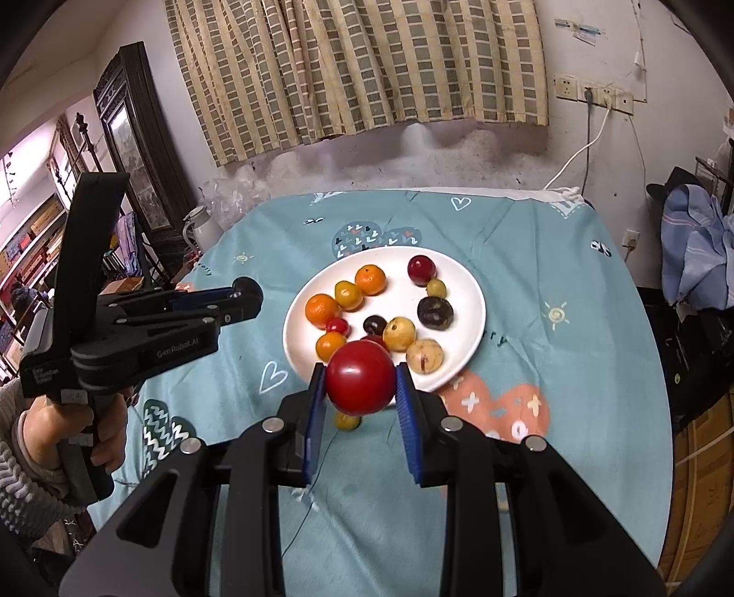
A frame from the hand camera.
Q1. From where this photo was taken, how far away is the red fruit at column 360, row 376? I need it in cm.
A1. The red fruit at column 360, row 376 has a depth from the camera of 10.8 cm.

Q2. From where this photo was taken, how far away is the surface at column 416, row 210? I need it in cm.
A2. The surface at column 416, row 210 has a depth from the camera of 54.3 cm.

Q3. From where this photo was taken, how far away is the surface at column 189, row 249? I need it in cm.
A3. The surface at column 189, row 249 has a depth from the camera of 136.0 cm.

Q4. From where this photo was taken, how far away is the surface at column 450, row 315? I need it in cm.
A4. The surface at column 450, row 315 has a depth from the camera of 32.8 cm.

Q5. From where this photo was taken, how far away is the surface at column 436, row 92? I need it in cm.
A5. The surface at column 436, row 92 has a depth from the camera of 70.3 cm.

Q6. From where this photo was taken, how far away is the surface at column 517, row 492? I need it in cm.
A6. The surface at column 517, row 492 has a depth from the camera of 5.5 cm.

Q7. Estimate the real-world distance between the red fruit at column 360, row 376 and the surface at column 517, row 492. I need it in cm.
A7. As the crow flies, the red fruit at column 360, row 376 to the surface at column 517, row 492 is 7.2 cm.

